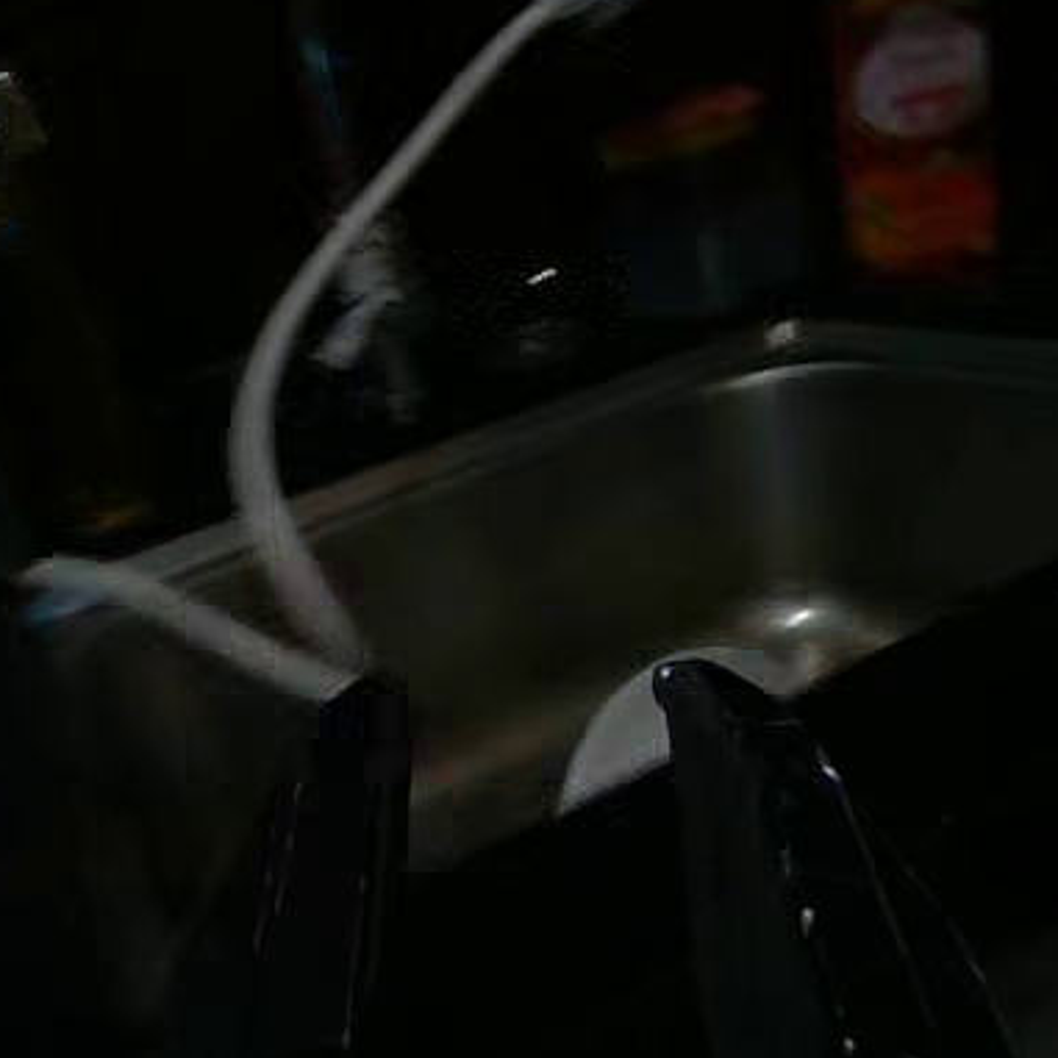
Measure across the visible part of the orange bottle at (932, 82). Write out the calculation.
Real size ~ 8.7 cm
Edges: (837, 88), (987, 80)
Apparent size = sqrt((987 - 837)**2 + (88 - 80)**2) = 150 px
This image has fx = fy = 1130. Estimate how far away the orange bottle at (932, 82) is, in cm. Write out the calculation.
Depth = focal length * real size / apparent size = 1130 * 8.7 / 150 = 65.5 cm
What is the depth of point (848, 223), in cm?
72.4
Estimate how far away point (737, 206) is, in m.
0.738
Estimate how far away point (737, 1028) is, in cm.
8.4
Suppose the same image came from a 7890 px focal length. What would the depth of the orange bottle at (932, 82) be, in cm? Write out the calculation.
Depth = focal length * real size / apparent size = 7890 * 8.7 / 150 = 457.6 cm
